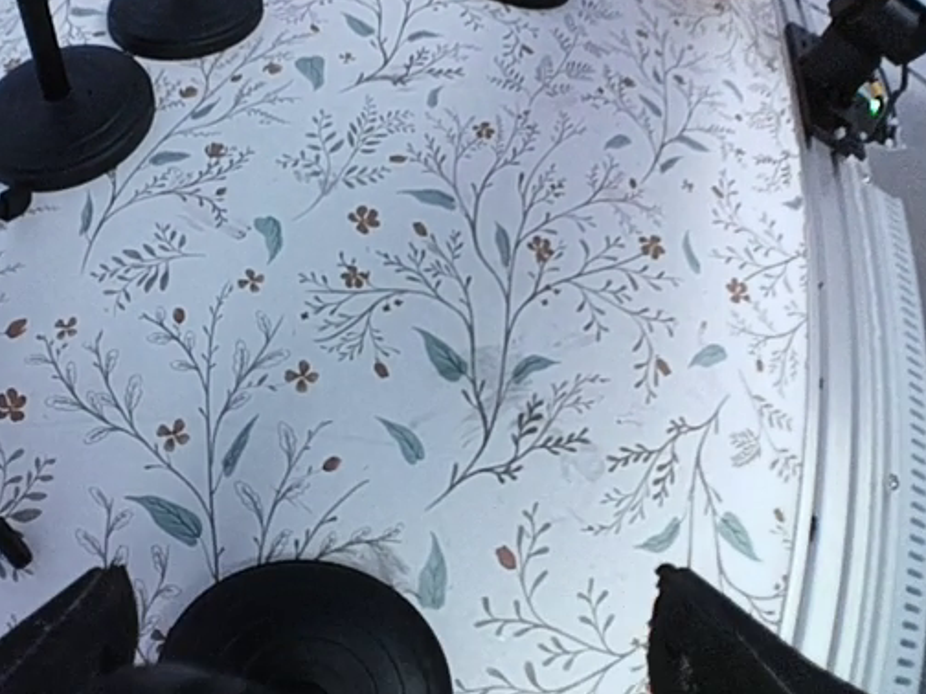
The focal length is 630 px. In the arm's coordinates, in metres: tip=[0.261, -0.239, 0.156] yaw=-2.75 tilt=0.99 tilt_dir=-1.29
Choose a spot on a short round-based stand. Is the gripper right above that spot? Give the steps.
Short round-based stand: pixel (316, 632)
Spot straight below the gripper: (331, 620)
Gap right in the image ≈ -0.005 m
Gap up in the image ≈ -0.004 m
Image right, in the arm's axes = (cos(yaw), sin(yaw)) = (cos(-2.75), sin(-2.75)) = (-0.924, -0.382)
Image up, in the arm's axes = (-sin(yaw), cos(yaw)) = (0.382, -0.924)
Move = gap right × image right + gap up × image up = -0.005 × (-0.924, -0.382) + (-0.004) × (0.382, -0.924) = (0.003, 0.006) m
Target = tip + move = (0.261, -0.239) + (0.003, 0.006) = (0.264, -0.233) m
Length of the move = √(0.003² + 0.006²) = 0.007 m
Lined up (within 0.02 m)? 0.007 < 0.02, so yes
